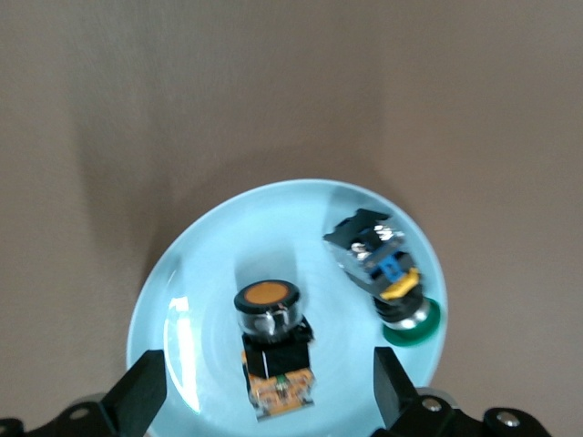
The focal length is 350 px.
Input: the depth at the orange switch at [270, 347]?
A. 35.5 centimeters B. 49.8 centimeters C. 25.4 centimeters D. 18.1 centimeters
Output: D.
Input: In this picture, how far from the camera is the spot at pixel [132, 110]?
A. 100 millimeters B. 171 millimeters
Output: B.
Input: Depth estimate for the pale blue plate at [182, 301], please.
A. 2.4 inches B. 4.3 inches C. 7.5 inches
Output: C.
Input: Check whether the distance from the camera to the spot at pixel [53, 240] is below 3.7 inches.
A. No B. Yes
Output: A.
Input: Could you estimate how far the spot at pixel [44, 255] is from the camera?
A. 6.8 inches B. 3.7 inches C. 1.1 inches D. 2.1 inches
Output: A.
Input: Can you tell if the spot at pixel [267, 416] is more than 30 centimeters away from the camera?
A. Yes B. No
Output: B.
